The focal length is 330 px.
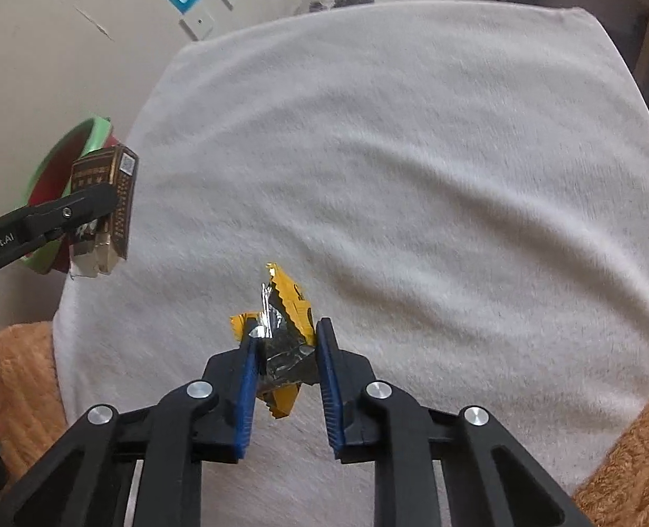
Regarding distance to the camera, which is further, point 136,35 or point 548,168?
point 136,35

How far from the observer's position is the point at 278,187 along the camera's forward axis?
0.718ft

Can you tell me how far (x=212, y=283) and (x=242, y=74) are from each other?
0.708ft

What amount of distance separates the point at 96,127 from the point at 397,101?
0.361 m

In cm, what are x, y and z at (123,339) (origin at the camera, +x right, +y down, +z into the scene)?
(-16.4, 6.5, 22.5)

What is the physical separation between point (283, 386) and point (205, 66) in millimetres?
362

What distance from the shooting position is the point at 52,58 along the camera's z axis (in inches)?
14.15

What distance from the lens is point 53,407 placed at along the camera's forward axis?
21.2cm

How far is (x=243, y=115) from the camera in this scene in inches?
10.12

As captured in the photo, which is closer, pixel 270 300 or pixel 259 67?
pixel 270 300

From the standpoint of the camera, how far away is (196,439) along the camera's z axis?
64mm

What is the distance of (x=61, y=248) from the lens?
0.291 metres

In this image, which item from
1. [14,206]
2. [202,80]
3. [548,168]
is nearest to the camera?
[548,168]

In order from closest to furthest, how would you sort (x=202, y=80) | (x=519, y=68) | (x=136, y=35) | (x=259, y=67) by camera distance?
(x=519, y=68), (x=259, y=67), (x=202, y=80), (x=136, y=35)

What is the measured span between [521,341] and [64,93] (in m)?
0.762

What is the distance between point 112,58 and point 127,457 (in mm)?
758

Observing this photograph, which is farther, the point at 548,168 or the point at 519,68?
the point at 519,68

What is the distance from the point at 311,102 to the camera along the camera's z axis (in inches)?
9.25

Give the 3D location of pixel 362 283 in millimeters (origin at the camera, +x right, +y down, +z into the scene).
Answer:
(21, 11, 179)

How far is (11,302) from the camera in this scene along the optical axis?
42.4cm

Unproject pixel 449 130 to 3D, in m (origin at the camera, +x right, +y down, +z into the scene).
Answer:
(0.084, -0.085, 0.188)

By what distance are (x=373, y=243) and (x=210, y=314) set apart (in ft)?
0.377

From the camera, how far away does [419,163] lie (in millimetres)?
189
